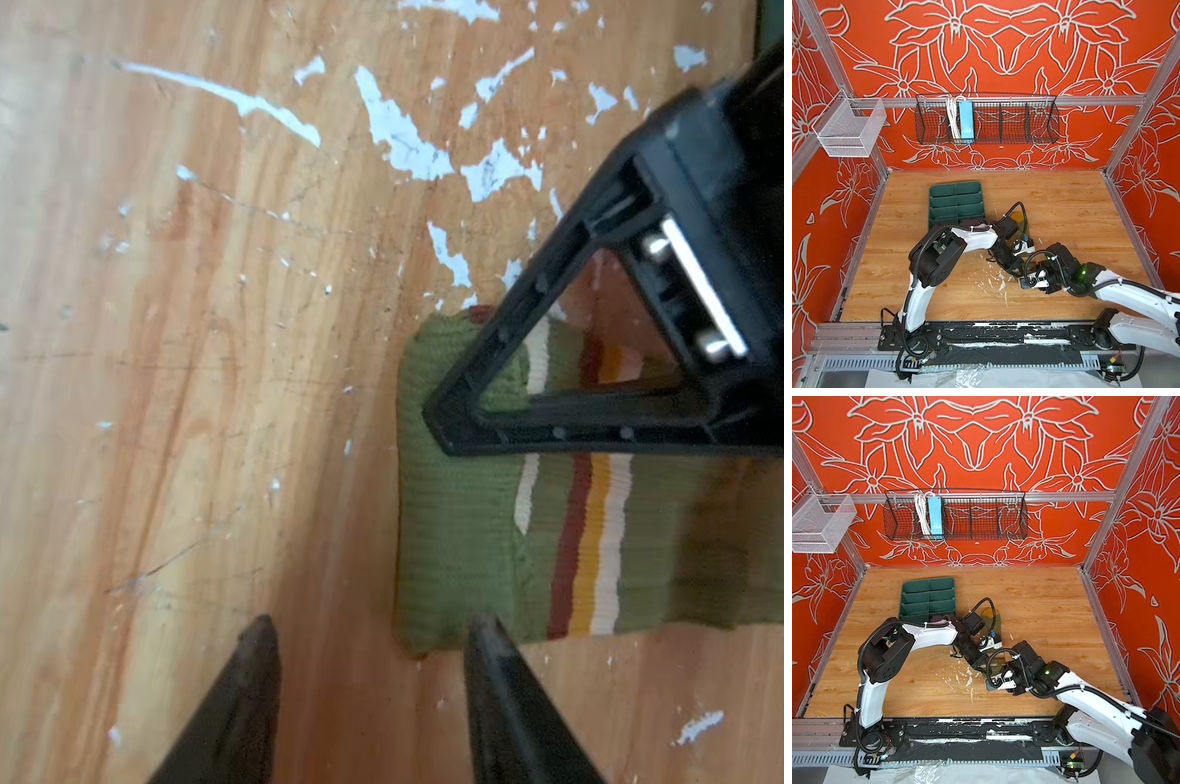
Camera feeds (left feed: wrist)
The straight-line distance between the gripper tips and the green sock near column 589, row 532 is 10.7 centimeters.
